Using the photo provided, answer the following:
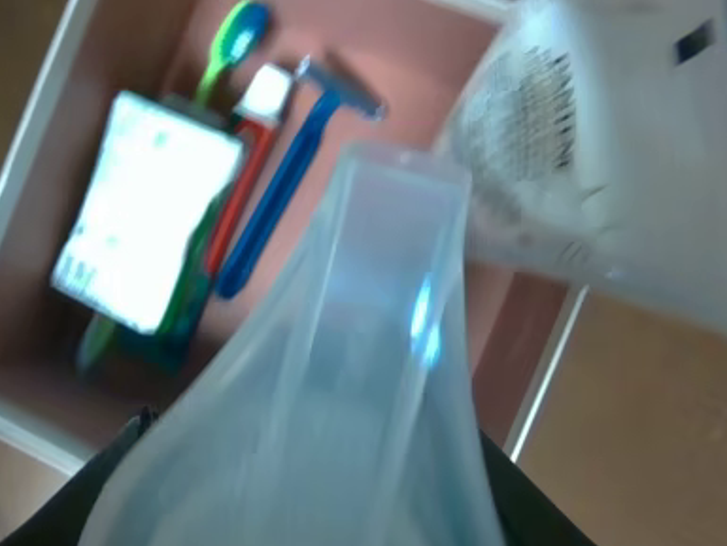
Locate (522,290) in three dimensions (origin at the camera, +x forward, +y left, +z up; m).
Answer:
(0.257, -0.064, -0.007)

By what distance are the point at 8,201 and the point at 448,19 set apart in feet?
0.556

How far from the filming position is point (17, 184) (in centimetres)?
20.2

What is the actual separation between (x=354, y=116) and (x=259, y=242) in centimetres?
7.3

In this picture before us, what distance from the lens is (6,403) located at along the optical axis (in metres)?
0.217

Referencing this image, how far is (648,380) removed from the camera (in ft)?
0.934

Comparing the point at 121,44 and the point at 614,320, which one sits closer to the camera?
the point at 121,44

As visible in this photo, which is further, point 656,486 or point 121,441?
point 656,486

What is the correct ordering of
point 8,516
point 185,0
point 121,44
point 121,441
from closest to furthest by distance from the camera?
point 121,441, point 121,44, point 185,0, point 8,516

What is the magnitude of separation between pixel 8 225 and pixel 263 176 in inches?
4.40

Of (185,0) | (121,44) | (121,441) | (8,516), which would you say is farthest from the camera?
(8,516)

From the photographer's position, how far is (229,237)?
271mm

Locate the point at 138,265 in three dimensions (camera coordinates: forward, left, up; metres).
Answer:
(0.244, 0.093, 0.003)

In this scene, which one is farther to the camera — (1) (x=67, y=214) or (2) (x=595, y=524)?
(2) (x=595, y=524)

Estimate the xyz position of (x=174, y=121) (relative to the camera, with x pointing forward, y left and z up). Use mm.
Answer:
(231, 74, 59)

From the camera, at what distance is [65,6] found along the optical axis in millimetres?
288

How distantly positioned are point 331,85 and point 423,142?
0.162 ft

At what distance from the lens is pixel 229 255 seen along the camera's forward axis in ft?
0.909

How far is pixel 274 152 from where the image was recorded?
0.279 m

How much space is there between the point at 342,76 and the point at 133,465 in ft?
0.783

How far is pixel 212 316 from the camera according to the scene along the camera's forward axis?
11.23 inches

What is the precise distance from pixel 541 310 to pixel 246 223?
0.135 m

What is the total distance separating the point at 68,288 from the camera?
0.248m
